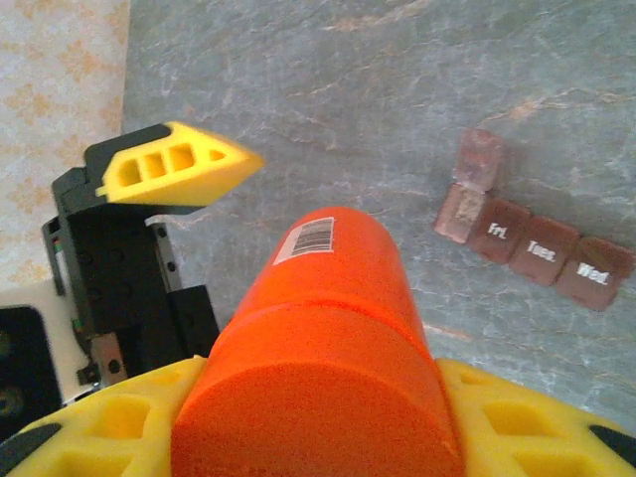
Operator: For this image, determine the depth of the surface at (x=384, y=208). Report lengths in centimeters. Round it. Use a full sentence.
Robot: Looking through the camera, the surface at (x=384, y=208) is about 33cm away.
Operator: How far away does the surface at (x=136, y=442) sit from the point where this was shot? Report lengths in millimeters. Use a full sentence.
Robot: From the lens, the surface at (x=136, y=442) is about 62mm away.
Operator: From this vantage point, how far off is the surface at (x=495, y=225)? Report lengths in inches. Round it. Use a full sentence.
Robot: The z-distance from the camera to the surface at (x=495, y=225) is 10in.
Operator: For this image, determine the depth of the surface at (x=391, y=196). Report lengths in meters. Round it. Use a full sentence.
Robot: The camera sees the surface at (x=391, y=196) at a depth of 0.32m.
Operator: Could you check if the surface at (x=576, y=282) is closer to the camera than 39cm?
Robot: Yes
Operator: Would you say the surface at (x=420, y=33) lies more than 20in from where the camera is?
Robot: No
